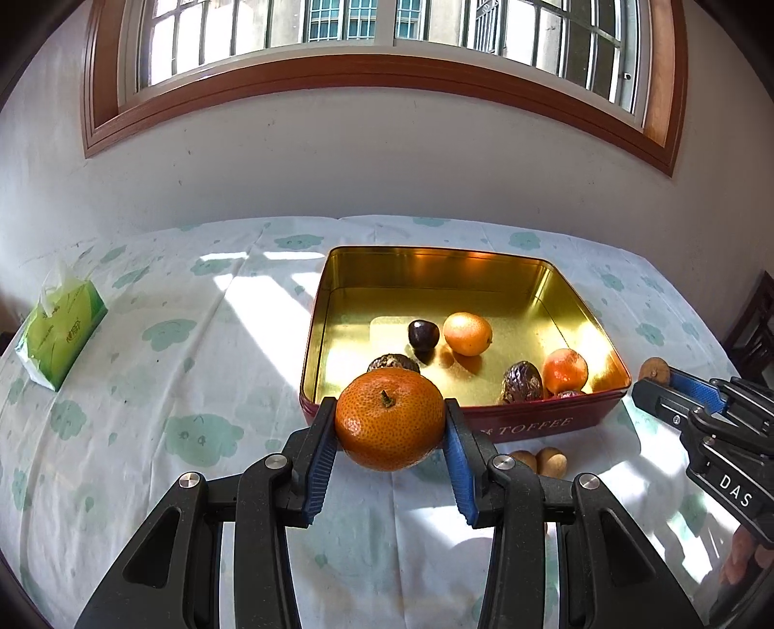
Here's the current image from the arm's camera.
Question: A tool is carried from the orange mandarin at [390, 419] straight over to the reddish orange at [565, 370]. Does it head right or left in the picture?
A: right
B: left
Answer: A

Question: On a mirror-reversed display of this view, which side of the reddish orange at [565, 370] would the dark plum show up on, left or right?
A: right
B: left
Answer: A

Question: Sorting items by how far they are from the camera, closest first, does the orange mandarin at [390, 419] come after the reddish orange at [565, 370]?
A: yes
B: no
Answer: B

